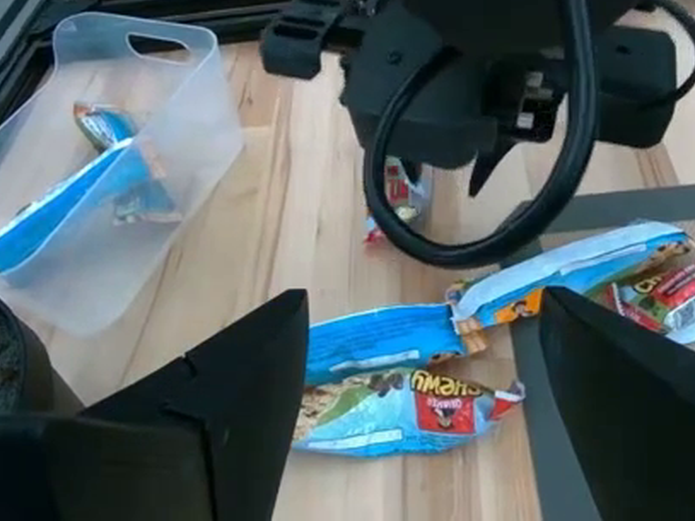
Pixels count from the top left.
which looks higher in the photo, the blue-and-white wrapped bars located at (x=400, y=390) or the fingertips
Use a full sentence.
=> In the photo, the fingertips appear higher than the blue-and-white wrapped bars located at (x=400, y=390).
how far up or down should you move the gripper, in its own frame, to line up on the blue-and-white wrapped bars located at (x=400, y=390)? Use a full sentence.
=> The TCP, moving up or down in the gripper's own frame to center on the blue-and-white wrapped bars located at (x=400, y=390), needs to go 4.3 inches down.
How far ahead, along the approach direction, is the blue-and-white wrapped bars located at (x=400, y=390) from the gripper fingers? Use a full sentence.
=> In the pointing direction, the distance still to close between the jaws and the blue-and-white wrapped bars located at (x=400, y=390) is 4.7 inches.
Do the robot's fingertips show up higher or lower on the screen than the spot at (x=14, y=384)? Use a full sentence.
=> In the image, the robot's fingertips appear higher than the spot at (x=14, y=384).
